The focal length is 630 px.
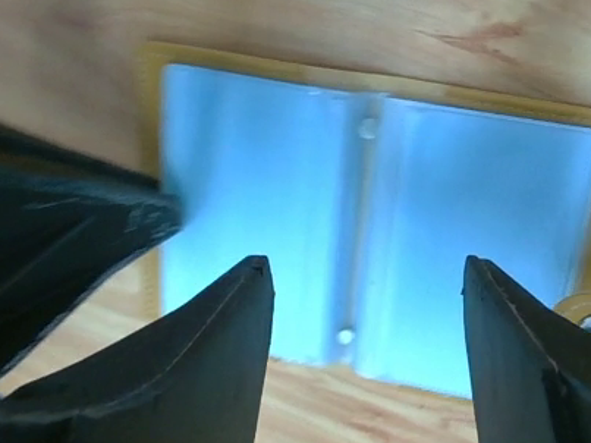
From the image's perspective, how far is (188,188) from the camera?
0.21 m

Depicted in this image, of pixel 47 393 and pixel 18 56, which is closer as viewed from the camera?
pixel 47 393

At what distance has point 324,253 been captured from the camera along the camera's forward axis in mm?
203

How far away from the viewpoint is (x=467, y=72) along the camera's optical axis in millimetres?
176

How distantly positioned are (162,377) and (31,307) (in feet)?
0.38

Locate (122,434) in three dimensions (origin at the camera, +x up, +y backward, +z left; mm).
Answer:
(-21, -65, 17)

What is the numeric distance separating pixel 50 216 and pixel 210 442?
0.324 feet

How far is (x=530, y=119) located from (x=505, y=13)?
1.18 inches

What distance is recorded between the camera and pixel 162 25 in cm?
20.6

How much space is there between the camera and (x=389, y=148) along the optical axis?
7.24 inches

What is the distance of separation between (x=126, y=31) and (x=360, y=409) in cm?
15.4

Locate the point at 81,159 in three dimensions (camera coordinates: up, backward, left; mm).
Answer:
(19, -193, 62)

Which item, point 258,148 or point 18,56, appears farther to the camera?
point 18,56

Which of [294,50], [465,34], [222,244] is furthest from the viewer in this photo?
[222,244]

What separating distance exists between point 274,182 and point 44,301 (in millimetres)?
74

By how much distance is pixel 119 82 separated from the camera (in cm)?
21.9

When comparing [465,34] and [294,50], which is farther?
[294,50]

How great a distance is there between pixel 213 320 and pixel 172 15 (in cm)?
13.1

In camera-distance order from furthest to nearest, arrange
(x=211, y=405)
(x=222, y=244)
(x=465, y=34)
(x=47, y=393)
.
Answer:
(x=222, y=244) > (x=465, y=34) > (x=211, y=405) > (x=47, y=393)

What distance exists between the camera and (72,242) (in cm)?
18.5

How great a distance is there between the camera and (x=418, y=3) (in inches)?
6.86

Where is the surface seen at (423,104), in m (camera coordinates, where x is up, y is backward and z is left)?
(0.034, -0.177, -0.037)

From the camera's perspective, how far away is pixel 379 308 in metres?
0.20
